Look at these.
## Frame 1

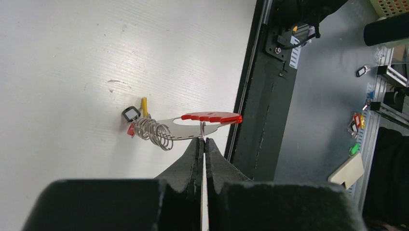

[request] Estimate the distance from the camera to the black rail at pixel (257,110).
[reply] 0.466 m.
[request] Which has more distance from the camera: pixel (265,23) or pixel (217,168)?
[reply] Pixel (265,23).
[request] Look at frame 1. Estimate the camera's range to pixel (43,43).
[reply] 0.284 m.
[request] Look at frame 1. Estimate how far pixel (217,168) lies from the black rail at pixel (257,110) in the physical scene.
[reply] 0.393 m.
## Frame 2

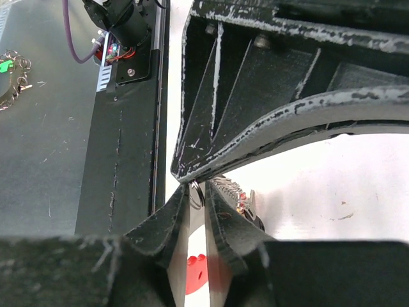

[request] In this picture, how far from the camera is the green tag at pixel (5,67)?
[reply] 0.633 m.
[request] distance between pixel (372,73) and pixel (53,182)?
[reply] 0.516 m.
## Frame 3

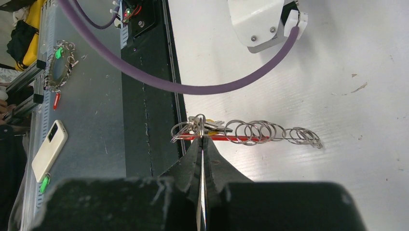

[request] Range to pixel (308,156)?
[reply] 0.245 m.
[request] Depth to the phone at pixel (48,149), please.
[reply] 0.557 m.
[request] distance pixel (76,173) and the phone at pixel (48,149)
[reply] 0.143 m.
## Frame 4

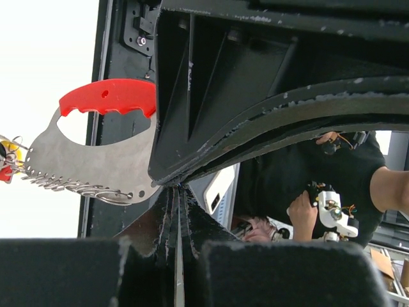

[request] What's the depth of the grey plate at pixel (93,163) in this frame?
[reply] 0.179 m.
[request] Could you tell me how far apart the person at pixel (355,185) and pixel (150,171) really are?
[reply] 0.983 m.
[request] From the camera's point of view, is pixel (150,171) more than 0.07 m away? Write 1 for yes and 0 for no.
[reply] 1
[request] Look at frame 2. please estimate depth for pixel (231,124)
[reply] 0.112 m.
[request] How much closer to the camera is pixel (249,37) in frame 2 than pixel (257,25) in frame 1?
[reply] 0.351 m.
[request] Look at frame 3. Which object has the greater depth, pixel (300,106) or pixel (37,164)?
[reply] Pixel (37,164).
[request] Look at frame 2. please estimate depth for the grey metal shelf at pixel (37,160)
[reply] 0.508 m.
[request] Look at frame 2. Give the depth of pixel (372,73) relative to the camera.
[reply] 0.070 m.
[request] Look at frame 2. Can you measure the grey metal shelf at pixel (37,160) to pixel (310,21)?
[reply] 0.554 m.
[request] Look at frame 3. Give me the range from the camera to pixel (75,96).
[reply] 0.556 m.
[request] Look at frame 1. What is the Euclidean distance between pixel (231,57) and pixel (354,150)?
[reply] 0.527 m.
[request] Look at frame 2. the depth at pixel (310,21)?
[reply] 0.076 m.
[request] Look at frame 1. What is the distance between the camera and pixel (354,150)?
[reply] 0.654 m.
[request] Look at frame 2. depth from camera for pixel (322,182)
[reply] 0.343 m.
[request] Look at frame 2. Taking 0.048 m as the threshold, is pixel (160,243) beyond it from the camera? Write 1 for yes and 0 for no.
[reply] 1
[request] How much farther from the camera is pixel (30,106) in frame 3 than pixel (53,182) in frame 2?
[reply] 0.184 m.
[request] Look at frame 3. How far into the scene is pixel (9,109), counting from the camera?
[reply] 0.740 m.
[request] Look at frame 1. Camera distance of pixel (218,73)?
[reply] 0.414 m.
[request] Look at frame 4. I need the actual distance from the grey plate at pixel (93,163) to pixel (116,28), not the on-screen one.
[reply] 0.281 m.
